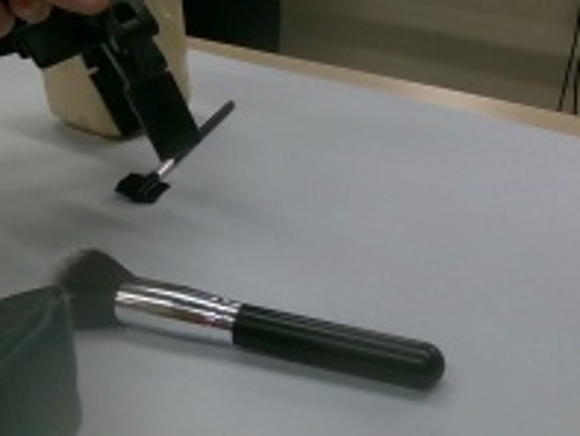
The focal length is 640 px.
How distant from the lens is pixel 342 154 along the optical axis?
0.416 m

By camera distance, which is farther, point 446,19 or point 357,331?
point 446,19

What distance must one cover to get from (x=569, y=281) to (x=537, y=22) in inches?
51.43

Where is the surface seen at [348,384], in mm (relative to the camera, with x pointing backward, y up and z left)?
(-233, -62, -22)

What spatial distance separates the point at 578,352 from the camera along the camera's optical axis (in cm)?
24.2

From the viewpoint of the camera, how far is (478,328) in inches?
10.16

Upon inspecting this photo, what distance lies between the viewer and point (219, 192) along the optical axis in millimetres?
373

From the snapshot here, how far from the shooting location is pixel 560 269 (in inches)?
11.52

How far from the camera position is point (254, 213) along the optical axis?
0.351 metres

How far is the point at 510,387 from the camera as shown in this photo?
0.227 metres

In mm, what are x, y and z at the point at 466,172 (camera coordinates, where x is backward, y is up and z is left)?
(-387, 27, -108)

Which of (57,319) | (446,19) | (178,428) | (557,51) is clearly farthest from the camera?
(446,19)

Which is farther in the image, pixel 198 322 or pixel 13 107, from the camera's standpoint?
pixel 13 107

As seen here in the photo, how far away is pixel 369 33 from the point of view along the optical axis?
1699 millimetres

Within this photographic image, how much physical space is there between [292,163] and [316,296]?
142mm

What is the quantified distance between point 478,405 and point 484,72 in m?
1.451

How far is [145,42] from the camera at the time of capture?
0.295 metres

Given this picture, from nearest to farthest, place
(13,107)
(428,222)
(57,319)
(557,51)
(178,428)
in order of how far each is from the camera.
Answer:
(57,319) → (178,428) → (428,222) → (13,107) → (557,51)

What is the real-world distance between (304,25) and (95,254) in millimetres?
1641

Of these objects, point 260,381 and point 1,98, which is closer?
point 260,381

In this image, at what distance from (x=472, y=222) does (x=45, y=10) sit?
0.234 m

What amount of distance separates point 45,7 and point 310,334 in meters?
0.201

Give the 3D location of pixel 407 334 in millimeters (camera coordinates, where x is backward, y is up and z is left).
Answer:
(-256, -48, -48)
